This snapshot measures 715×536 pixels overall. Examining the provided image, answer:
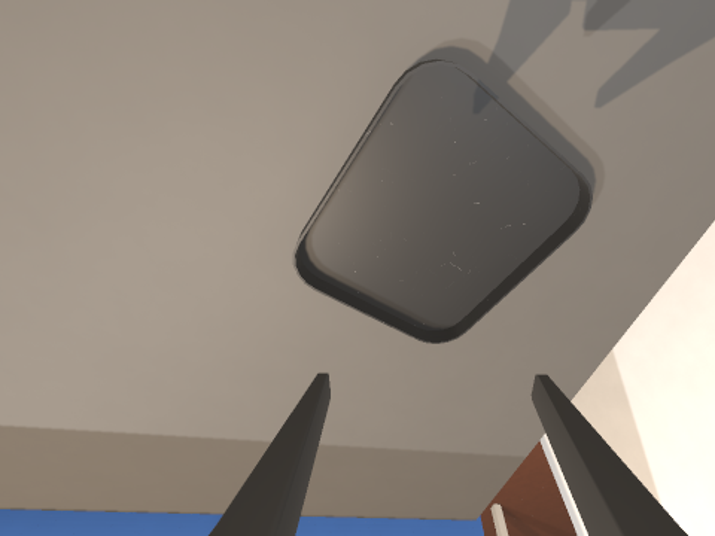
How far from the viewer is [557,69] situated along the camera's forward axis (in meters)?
0.231

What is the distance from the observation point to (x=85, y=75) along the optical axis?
26.7 cm

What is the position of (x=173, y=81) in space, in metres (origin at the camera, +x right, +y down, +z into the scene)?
(-0.125, -0.132, 0.263)

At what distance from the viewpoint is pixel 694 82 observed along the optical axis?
8.86 inches

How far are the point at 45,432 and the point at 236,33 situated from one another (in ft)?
1.887

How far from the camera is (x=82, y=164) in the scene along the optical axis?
0.304 m

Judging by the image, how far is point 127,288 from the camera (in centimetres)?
37.3

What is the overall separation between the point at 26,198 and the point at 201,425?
33.3cm

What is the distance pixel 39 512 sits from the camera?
2.155 feet

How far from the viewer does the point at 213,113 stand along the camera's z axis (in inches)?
10.75

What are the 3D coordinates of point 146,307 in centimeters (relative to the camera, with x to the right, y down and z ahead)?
(-20.9, 4.1, 38.7)

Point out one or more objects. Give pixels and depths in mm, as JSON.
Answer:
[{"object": "tray", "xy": [440, 207], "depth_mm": 296}]

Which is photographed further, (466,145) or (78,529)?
(78,529)

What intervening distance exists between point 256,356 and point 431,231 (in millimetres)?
256

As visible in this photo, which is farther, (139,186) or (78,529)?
(78,529)

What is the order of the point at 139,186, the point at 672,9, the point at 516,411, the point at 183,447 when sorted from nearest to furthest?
1. the point at 672,9
2. the point at 139,186
3. the point at 516,411
4. the point at 183,447

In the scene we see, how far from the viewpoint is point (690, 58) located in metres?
0.218

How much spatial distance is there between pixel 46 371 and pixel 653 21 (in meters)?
0.674
